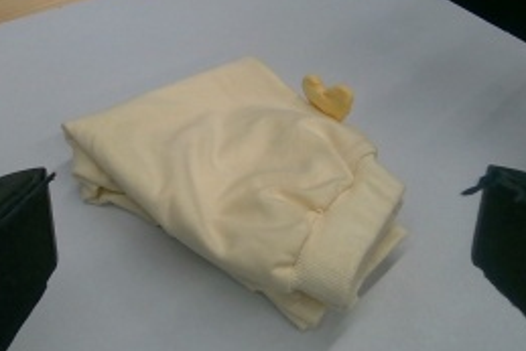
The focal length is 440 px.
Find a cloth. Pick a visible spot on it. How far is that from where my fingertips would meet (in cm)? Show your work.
Where the fingertips would meet: pixel (255, 185), depth ≈ 11.4 cm
Cloth: pixel (216, 155), depth ≈ 28.3 cm
Ahead = object depth − fingertip depth = 28.3 − 11.4 = 16.9 cm
Right of the fingertips ≈ -1.1 cm
Down from the fingertips ≈ -0.8 cm
Total distance = √(ahead² + right² + down²) = √(16.9² + (-1.1)² + (-0.8)²) = 17.0 cm
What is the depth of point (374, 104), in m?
0.384
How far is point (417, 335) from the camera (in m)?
0.253
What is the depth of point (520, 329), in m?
0.262
